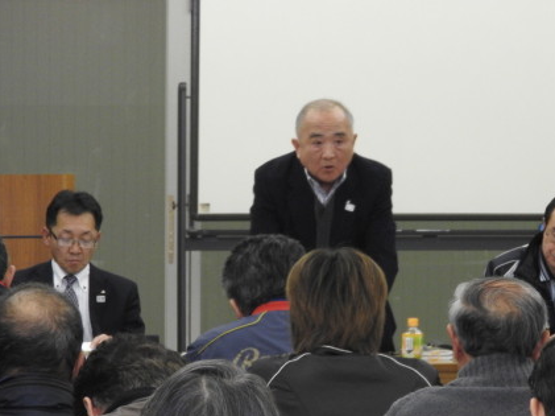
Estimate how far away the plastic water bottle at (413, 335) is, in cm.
1222.9
